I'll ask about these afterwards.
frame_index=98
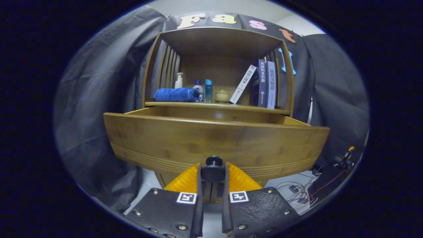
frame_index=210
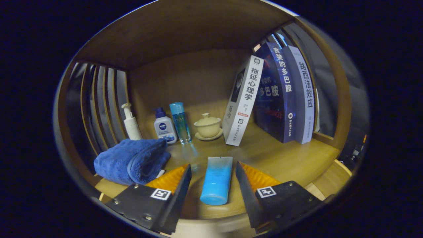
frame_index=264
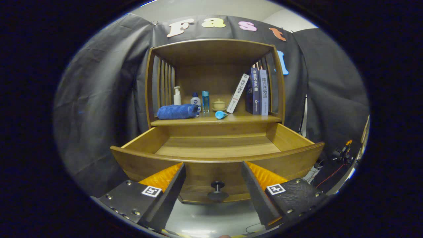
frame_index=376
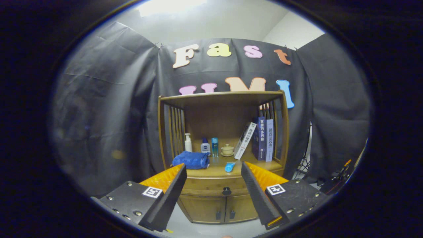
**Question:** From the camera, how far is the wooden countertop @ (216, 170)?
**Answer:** 46.8 centimetres

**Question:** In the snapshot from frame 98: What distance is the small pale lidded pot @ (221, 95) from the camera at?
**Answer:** 55.9 centimetres

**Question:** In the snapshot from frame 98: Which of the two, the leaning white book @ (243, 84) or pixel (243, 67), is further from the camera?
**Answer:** Pixel (243, 67)

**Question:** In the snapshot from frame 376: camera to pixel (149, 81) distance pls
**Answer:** 74.9 centimetres

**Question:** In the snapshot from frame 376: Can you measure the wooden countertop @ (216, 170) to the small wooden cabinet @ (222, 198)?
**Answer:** 17.3 centimetres

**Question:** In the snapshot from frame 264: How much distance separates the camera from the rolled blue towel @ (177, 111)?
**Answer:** 42.8 centimetres

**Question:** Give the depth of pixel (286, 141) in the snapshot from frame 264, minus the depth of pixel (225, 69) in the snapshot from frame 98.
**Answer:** -30.0 centimetres

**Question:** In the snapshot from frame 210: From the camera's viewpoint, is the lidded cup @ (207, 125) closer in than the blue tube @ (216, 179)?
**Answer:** No

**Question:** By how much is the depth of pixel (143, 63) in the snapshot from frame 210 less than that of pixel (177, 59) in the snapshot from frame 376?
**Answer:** 53.4 centimetres

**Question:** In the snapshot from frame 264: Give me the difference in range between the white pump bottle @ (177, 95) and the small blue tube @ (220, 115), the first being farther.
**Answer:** 17.7 centimetres

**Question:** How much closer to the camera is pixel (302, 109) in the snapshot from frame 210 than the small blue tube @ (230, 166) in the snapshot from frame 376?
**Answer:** 28.3 centimetres

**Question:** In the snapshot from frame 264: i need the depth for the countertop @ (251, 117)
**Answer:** 44.1 centimetres

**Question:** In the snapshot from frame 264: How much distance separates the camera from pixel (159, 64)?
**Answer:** 41.1 centimetres

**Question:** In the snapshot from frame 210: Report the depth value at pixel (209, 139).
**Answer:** 29.1 centimetres

